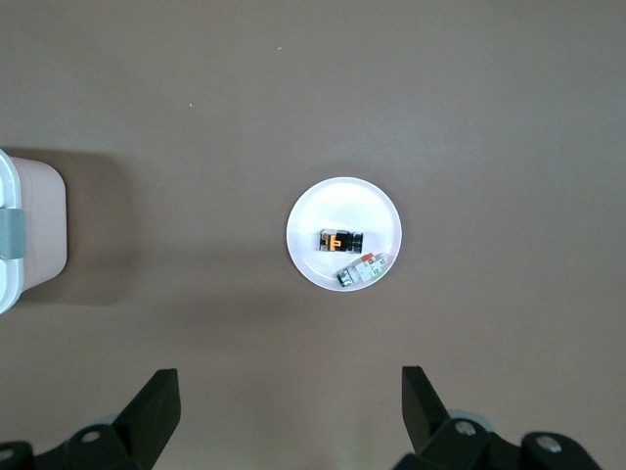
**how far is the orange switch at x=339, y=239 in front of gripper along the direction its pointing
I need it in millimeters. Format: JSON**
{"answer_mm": 429}

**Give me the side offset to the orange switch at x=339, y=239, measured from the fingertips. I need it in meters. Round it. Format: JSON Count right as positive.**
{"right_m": 0.05}

